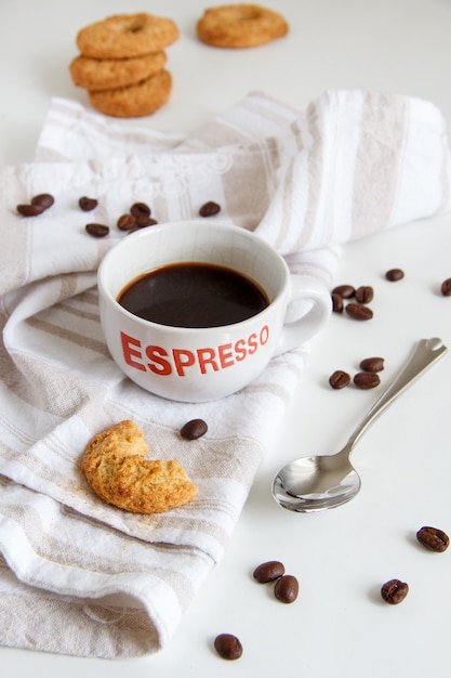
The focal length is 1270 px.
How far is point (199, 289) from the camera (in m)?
0.51
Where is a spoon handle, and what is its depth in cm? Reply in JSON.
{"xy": [401, 381], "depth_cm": 51.5}
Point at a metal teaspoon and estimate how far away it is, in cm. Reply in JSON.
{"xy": [337, 468], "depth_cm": 47.8}
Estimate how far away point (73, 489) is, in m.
0.47
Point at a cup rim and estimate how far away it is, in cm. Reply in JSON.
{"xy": [173, 225], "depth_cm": 52.3}
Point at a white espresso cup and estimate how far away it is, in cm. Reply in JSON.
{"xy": [203, 346], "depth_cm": 48.0}
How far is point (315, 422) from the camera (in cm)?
50.5
